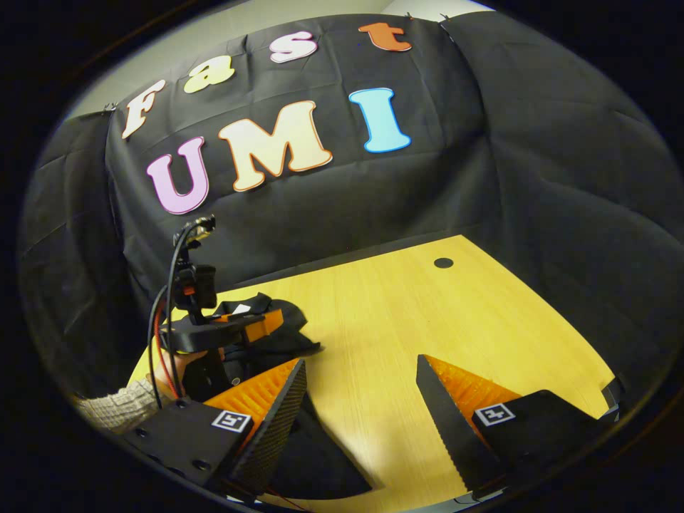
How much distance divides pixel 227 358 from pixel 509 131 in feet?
3.84

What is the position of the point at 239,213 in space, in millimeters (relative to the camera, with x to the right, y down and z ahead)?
(-362, -180, 764)

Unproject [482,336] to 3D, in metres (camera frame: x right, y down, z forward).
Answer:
(0.248, 0.155, 0.339)

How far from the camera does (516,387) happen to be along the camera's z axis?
22.0 cm

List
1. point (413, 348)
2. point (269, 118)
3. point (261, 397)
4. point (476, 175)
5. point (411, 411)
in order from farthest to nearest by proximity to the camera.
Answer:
point (476, 175), point (269, 118), point (413, 348), point (411, 411), point (261, 397)

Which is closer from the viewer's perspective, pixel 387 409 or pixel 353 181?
pixel 387 409

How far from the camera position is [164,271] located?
0.80 metres

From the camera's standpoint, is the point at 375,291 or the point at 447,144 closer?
the point at 375,291

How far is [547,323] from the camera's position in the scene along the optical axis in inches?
11.81

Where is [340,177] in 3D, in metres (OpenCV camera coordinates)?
(-0.007, -0.302, 0.753)

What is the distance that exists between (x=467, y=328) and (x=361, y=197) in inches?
23.07

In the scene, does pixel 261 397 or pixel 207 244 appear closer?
pixel 261 397

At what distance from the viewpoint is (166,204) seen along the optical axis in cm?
70.6

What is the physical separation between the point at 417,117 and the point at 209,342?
92.0 cm

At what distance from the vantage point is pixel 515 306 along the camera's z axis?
372 mm

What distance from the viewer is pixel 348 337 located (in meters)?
0.42

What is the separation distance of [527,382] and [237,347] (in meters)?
0.52

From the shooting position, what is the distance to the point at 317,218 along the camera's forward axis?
79.8cm

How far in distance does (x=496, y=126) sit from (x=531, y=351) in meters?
0.91

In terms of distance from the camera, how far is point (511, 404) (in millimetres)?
57

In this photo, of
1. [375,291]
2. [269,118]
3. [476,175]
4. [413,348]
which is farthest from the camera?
[476,175]

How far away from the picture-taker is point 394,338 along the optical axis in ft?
1.29
